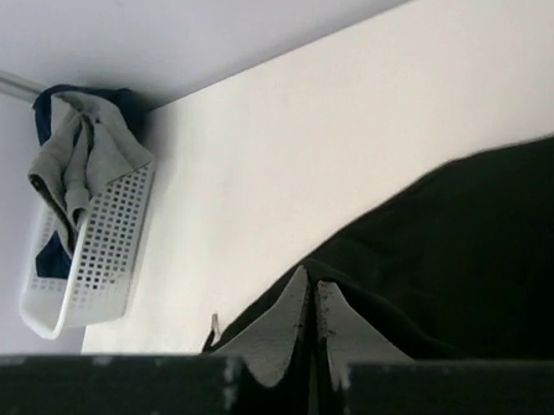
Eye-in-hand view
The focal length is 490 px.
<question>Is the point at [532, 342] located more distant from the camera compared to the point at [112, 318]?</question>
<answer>no</answer>
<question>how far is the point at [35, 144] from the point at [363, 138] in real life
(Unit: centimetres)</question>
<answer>72.0</answer>
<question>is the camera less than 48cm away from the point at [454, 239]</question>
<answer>yes</answer>
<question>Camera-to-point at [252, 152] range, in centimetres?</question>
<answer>60.9</answer>
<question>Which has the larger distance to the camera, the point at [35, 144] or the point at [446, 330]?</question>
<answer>point at [35, 144]</answer>
